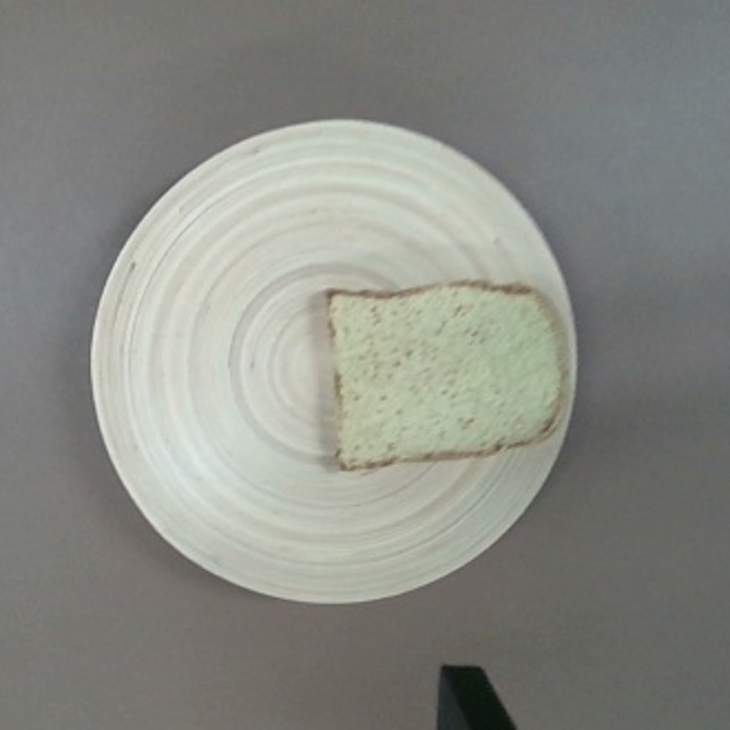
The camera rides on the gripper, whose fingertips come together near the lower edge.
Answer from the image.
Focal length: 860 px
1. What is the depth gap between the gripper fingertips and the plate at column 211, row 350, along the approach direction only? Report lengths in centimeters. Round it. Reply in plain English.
40 cm from the fingertips.
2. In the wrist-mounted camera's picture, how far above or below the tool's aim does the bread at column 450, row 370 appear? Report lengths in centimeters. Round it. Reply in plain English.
I'd say 4 cm up.
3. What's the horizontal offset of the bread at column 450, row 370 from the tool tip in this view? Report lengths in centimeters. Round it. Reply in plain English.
Close to 14 cm right.
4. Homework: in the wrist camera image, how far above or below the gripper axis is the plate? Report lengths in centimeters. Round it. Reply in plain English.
Looks like 5 cm up.
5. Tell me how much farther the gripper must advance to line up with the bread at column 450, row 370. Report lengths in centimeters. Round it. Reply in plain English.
The bread at column 450, row 370 is 38 cm ahead.
